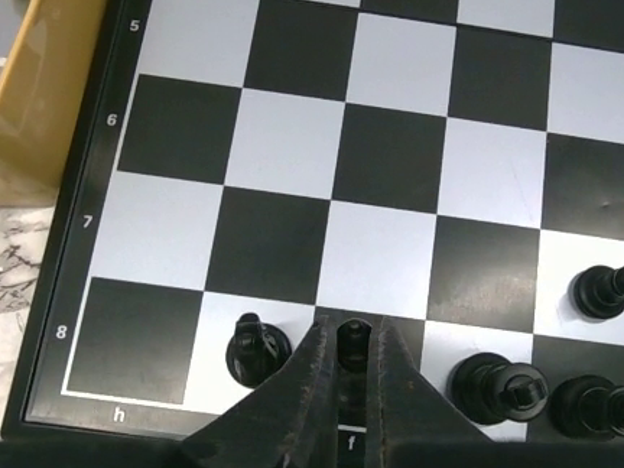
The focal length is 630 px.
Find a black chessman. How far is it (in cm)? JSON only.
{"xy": [604, 285], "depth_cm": 17.4}
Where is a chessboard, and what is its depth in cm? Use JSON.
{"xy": [442, 101], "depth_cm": 19.4}
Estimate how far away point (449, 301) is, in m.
0.181
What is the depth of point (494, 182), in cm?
19.0
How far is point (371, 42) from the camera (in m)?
0.197
